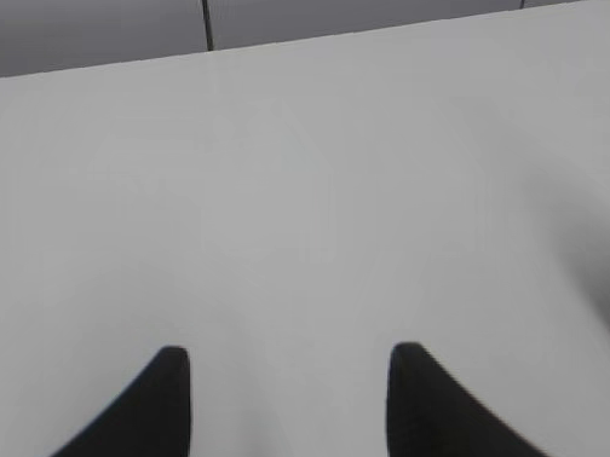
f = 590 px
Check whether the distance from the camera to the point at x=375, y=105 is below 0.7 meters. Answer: yes
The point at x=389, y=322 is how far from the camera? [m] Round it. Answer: approximately 0.36 meters
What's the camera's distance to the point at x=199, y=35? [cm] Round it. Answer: approximately 64 centimeters
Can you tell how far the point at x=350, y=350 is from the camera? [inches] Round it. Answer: approximately 14 inches
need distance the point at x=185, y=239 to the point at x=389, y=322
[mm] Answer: approximately 146 millimeters
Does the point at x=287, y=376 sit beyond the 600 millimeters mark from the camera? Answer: no
